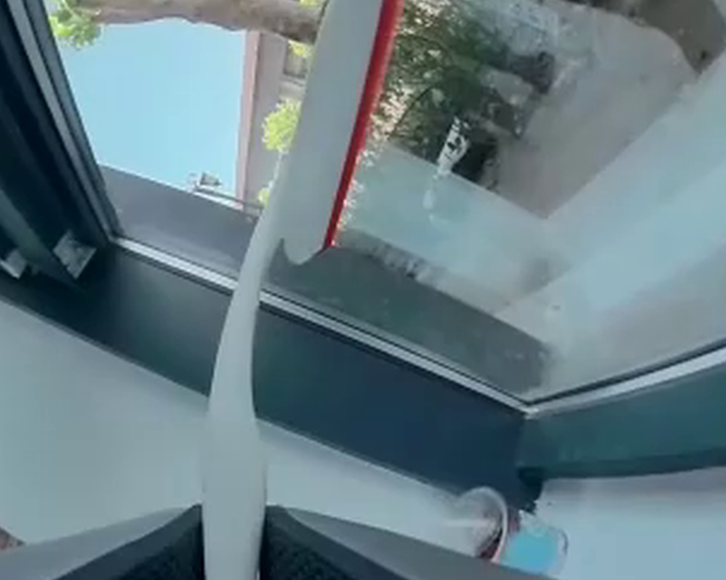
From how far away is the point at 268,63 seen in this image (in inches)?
8.07

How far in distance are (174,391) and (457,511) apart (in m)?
0.354

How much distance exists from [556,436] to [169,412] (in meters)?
0.438

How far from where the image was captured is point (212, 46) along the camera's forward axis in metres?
0.199

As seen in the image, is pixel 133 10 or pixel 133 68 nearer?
pixel 133 10

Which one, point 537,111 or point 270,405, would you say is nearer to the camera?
point 537,111

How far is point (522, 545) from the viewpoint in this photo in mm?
325

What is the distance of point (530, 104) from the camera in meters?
0.192

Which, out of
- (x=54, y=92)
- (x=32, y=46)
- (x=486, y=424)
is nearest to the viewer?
(x=32, y=46)

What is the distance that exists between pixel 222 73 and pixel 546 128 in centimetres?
19.9

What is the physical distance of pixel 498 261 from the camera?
294 mm

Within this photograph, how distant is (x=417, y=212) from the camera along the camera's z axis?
27.9 cm

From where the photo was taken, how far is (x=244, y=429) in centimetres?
8.9

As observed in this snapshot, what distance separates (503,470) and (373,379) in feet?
0.655

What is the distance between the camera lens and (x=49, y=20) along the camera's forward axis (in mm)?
166

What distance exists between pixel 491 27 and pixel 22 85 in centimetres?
30.0

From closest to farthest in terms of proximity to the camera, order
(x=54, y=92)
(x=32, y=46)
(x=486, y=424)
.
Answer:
(x=32, y=46)
(x=54, y=92)
(x=486, y=424)

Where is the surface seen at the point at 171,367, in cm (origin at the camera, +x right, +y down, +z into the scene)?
(-20.0, 8.1, 34.2)

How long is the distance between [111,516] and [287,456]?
0.210 m

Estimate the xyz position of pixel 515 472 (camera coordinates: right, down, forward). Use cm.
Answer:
(19.7, 21.5, 42.2)

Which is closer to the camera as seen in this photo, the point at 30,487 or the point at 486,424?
the point at 30,487

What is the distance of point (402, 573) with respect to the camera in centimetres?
6.3

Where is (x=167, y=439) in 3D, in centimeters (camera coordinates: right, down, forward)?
(-20.9, 16.5, 33.6)
